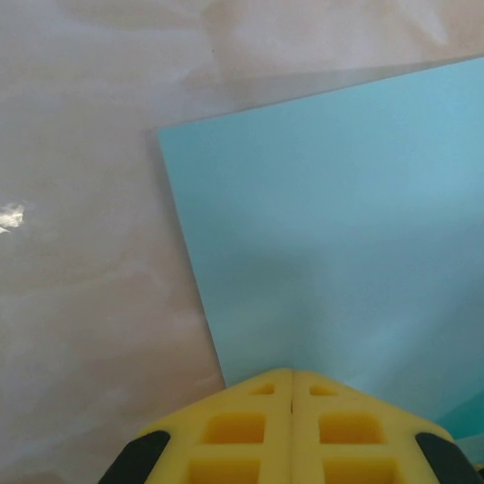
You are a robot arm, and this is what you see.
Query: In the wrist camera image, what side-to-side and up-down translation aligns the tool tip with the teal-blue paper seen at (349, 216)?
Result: 1.3 cm to the right and 3.8 cm up in the gripper's own frame.
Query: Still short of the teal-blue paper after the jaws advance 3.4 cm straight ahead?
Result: No
